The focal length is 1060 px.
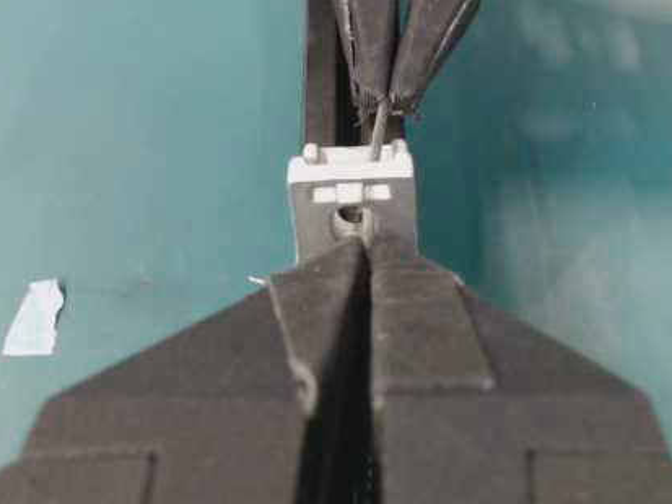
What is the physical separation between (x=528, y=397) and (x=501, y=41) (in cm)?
19.0

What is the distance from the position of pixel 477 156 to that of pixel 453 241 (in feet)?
0.08

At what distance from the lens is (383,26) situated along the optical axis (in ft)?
0.56

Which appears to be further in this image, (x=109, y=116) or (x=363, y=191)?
(x=109, y=116)

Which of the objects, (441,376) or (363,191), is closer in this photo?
(441,376)

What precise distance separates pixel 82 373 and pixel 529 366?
14.2 cm

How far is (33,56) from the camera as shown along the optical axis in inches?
10.54

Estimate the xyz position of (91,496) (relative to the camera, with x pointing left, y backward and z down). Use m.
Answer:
(0.016, -0.072, 0.016)

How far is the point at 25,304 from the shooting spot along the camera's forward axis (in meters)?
0.23

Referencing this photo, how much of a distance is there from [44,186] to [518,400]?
0.18 metres

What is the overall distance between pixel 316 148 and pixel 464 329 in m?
0.09

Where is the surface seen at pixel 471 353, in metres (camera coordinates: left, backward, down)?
(-0.012, -0.094, 0.009)

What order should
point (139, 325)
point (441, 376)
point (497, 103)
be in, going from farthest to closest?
1. point (497, 103)
2. point (139, 325)
3. point (441, 376)

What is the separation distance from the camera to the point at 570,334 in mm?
211

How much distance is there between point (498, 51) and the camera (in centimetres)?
25.8

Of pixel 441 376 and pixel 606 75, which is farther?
pixel 606 75

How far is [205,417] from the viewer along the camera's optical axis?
80mm

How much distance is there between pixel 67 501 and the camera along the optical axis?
2.81 inches

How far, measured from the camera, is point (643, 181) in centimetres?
23.2

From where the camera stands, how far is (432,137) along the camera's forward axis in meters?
0.24

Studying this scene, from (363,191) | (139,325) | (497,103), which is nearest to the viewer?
(363,191)

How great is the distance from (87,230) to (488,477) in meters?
0.18

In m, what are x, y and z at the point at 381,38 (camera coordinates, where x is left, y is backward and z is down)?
(-0.007, -0.170, -0.035)
